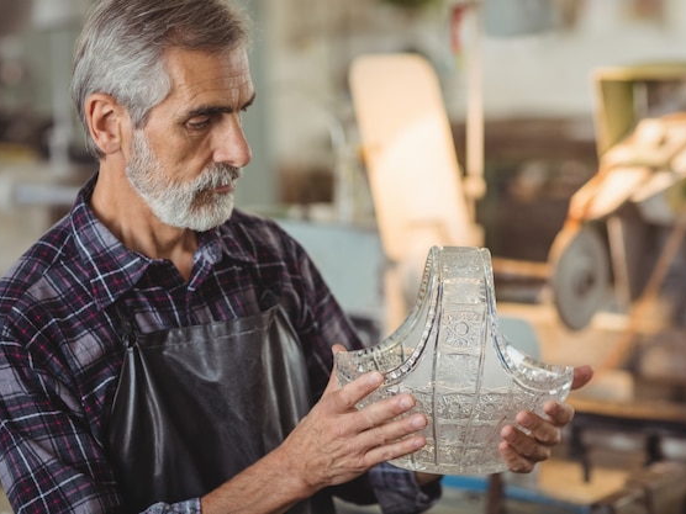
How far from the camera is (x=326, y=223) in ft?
11.6

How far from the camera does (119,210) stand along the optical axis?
6.16 ft

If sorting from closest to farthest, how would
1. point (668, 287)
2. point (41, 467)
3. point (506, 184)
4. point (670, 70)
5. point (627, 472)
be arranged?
point (41, 467), point (627, 472), point (670, 70), point (668, 287), point (506, 184)

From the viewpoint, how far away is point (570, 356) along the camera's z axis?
359 centimetres

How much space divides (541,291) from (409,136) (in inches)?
27.5

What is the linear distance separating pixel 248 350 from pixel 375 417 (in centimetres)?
43

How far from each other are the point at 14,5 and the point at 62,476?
462 centimetres

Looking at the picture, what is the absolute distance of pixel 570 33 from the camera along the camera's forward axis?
7180mm

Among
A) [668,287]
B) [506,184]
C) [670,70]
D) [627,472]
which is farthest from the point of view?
[506,184]

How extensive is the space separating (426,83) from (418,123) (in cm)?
16

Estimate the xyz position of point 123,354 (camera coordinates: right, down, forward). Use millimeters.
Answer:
(-350, 156, 1780)

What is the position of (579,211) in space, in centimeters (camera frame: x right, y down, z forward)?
(70, -14, 330)

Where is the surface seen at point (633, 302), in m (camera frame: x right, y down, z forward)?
(1.22, 0.19, 4.64)

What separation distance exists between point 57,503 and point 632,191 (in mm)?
2142

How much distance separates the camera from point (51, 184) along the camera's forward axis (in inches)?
205

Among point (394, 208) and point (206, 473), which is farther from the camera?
point (394, 208)

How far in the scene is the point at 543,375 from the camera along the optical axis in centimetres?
163

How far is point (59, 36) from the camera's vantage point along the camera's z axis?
7318 millimetres

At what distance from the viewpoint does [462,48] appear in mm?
4326

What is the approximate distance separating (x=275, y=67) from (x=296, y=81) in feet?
0.57

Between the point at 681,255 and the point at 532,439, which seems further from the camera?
the point at 681,255

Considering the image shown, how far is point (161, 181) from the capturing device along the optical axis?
5.90ft

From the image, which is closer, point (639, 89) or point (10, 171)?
point (639, 89)
